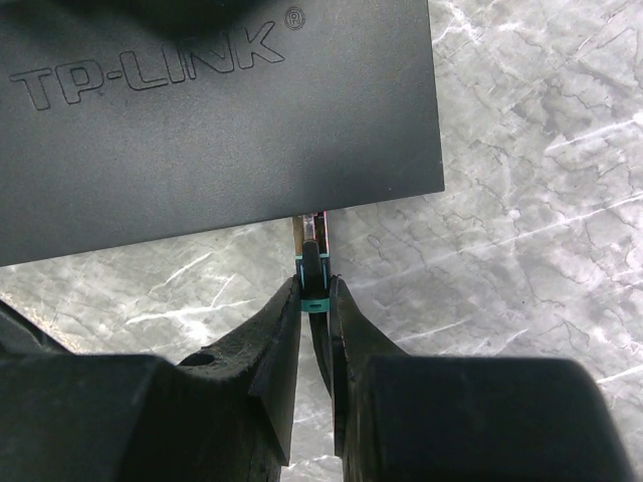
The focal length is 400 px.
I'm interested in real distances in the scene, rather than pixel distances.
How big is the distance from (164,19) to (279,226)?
75 mm

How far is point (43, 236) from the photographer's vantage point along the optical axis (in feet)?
0.419

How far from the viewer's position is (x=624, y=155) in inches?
5.49

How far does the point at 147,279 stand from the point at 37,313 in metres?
0.052

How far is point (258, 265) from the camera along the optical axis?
0.508 feet

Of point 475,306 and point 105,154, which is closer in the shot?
point 105,154

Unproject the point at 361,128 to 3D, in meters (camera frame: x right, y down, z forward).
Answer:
(0.009, -0.033, 0.118)

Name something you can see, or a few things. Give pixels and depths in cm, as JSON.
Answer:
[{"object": "teal boot", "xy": [313, 263], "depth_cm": 13.8}, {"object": "black TP-LINK switch", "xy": [222, 111], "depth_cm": 11.8}]

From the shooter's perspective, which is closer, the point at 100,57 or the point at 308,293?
the point at 100,57

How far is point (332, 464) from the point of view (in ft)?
0.614

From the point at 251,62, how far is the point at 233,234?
0.063 metres

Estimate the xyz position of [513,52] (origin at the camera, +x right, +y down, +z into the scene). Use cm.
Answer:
(6.1, -6.1, 12.9)

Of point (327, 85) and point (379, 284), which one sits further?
point (379, 284)

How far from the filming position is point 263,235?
0.495 feet

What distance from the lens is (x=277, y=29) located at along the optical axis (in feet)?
0.365

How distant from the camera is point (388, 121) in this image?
0.384 feet

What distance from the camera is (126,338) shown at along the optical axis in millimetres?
167

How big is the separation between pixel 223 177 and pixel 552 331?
14.4 centimetres
